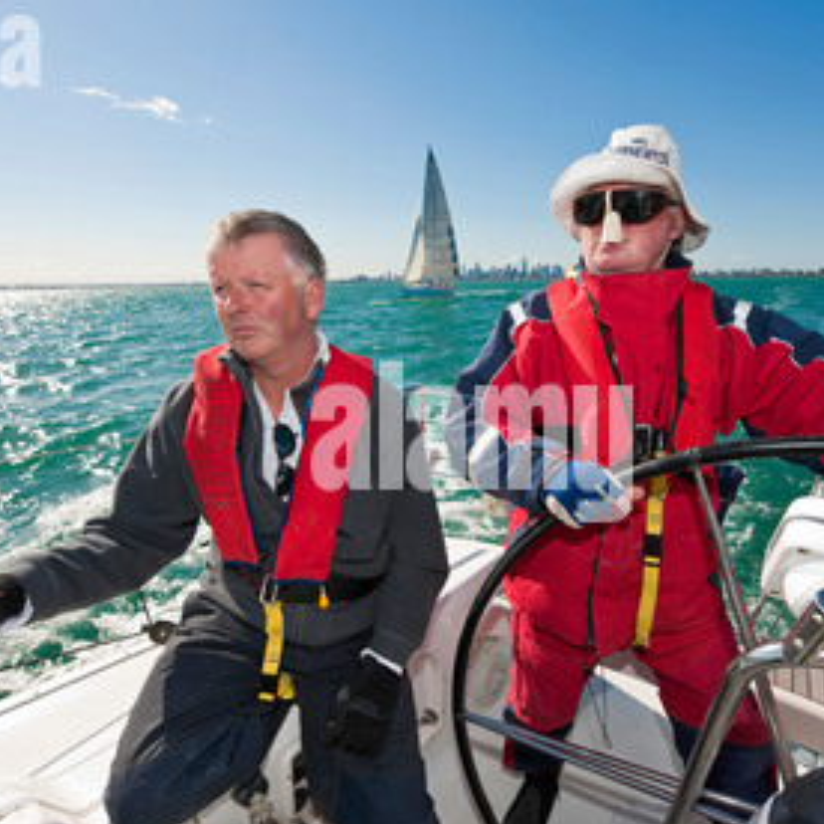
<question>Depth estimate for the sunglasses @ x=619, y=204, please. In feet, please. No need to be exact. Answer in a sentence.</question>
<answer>The depth is 4ft.</answer>
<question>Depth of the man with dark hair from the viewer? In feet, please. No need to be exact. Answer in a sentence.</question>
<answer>The depth is 4ft.</answer>
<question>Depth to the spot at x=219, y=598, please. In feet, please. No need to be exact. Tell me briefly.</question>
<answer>Approximately 4ft.</answer>
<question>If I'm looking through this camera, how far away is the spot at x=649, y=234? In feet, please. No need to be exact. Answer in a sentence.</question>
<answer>The depth is 4ft.</answer>
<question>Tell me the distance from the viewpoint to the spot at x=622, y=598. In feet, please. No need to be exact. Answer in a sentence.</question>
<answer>It's 4ft away.</answer>
